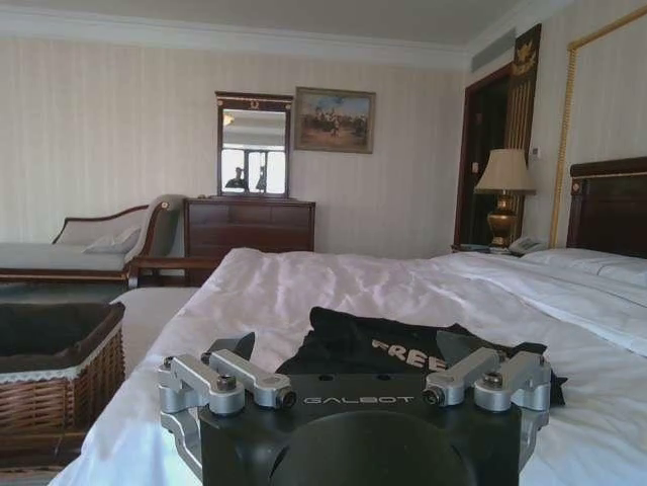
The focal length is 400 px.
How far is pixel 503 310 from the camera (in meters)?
1.16

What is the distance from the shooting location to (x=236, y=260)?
5.700 ft

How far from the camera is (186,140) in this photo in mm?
3780

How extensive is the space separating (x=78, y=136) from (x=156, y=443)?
400.9cm

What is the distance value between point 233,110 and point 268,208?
3.482 ft

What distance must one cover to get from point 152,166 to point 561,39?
348.4cm

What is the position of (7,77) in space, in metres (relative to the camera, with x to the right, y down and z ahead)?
(-2.830, -1.517, 3.518)

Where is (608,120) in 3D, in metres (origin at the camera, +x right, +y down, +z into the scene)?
(1.628, -0.733, 2.281)

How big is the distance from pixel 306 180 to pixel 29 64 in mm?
2676

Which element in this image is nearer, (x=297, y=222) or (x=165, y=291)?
(x=165, y=291)

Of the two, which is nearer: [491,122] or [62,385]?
[62,385]

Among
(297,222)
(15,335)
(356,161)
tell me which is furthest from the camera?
(356,161)

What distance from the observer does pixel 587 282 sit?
51.34 inches

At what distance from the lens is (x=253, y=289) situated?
1.28m

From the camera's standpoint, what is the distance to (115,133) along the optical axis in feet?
12.11

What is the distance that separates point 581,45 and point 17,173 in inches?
181.97

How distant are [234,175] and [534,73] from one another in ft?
8.76

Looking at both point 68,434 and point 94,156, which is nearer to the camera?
point 68,434

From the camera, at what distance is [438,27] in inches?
140.39

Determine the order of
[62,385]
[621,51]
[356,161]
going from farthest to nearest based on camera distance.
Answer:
[356,161] → [621,51] → [62,385]

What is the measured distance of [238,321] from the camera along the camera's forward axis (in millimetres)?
936

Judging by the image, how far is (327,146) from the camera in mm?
3957

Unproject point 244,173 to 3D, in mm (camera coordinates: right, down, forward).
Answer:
(-791, -723, 3870)
